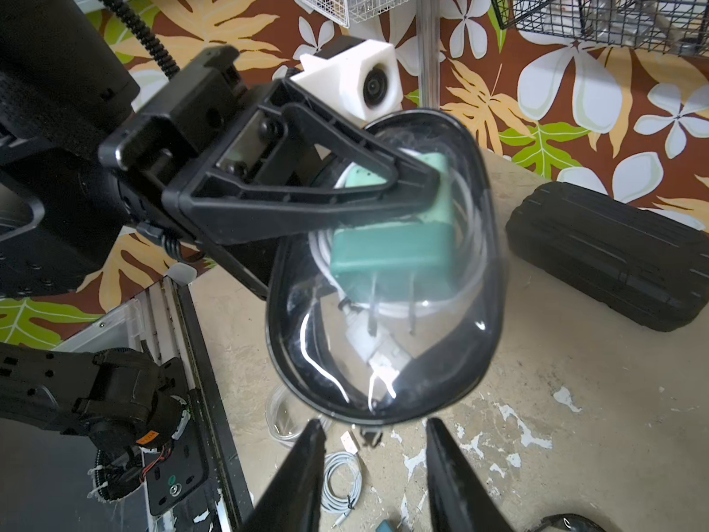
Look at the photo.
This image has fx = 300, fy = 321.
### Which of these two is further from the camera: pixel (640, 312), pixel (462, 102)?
pixel (462, 102)

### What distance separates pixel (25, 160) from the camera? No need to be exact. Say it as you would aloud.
fifteen centimetres

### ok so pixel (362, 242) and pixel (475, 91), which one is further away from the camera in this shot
pixel (475, 91)

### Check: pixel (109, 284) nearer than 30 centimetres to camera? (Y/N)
N

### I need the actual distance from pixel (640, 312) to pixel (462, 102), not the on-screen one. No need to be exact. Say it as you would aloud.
fifty-four centimetres

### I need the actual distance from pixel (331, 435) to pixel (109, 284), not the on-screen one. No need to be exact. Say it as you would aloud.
fifty-one centimetres

